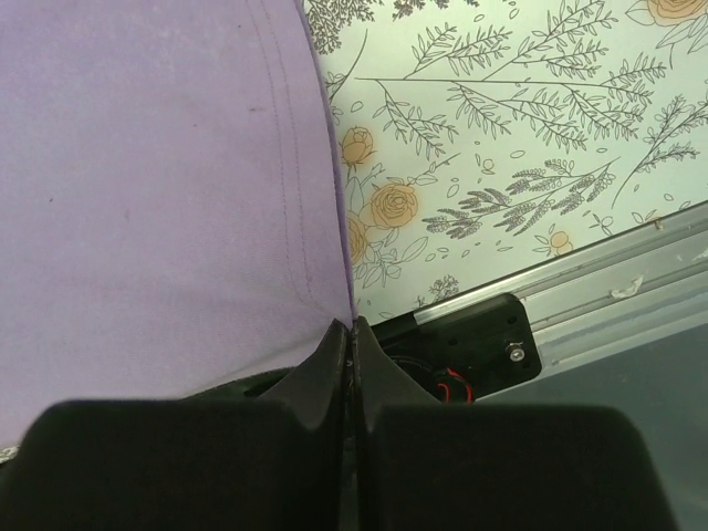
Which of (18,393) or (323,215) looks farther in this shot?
(18,393)

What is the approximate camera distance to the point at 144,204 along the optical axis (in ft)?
0.746

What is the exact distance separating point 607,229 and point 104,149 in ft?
0.932

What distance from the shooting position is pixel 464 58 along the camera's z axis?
0.214 meters

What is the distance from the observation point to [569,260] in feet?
0.878

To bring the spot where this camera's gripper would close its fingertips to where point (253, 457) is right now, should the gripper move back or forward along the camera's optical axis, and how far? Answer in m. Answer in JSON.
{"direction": "back", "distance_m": 0.118}

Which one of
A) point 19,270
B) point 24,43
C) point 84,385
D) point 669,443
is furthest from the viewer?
point 669,443

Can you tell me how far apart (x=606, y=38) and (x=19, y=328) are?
1.183 feet

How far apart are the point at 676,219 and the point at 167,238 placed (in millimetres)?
296

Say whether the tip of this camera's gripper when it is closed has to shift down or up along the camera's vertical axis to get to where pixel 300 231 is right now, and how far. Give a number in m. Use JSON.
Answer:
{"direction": "up", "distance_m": 0.040}

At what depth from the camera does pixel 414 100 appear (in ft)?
0.729

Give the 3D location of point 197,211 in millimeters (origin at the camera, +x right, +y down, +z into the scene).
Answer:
(-83, -31, 229)

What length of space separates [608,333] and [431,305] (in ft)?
0.416

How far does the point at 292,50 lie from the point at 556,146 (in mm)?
148

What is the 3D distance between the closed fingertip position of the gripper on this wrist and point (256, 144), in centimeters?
11.6

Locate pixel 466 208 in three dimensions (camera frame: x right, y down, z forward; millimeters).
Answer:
(64, -36, 249)

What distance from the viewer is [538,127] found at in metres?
0.231

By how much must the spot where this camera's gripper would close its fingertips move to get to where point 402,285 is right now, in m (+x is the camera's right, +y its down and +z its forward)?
(0.031, -0.010, 0.121)

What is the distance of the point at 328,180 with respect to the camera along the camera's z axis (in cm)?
22.5

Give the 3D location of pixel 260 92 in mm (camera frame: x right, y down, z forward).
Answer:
(-45, -85, 208)

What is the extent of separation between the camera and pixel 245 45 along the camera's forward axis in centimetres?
20.0

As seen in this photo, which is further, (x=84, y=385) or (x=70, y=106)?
(x=84, y=385)

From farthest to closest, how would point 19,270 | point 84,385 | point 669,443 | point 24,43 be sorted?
point 669,443 → point 84,385 → point 19,270 → point 24,43

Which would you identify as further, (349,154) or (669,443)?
(669,443)

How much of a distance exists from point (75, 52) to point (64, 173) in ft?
0.194

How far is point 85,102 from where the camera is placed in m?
0.208

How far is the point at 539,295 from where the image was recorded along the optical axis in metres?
0.278
